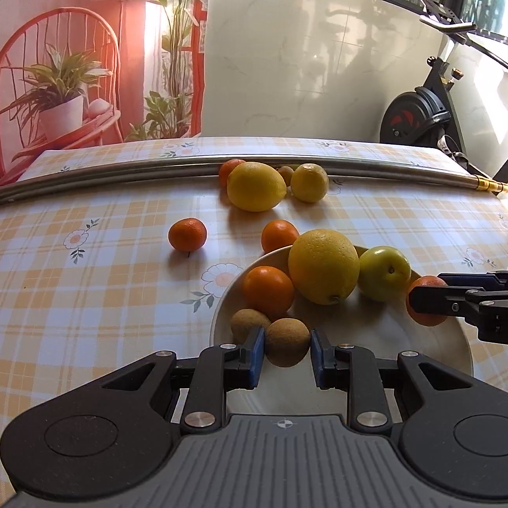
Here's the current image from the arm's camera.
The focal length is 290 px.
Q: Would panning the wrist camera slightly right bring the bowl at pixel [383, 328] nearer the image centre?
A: Yes.
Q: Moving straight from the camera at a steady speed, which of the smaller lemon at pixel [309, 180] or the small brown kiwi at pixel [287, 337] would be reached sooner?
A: The small brown kiwi.
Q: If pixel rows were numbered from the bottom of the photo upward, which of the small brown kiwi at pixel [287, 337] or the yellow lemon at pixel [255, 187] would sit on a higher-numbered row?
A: The yellow lemon.
